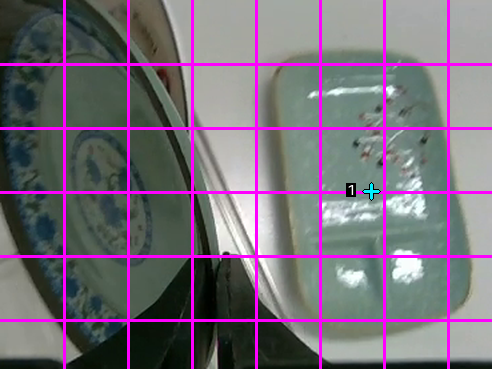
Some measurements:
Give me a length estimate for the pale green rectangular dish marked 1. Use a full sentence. From one end to the other, the pale green rectangular dish marked 1 is roughly 0.219 m.
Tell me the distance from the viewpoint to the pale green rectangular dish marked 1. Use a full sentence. Along the camera's viewing axis, the pale green rectangular dish marked 1 is 0.404 m out.
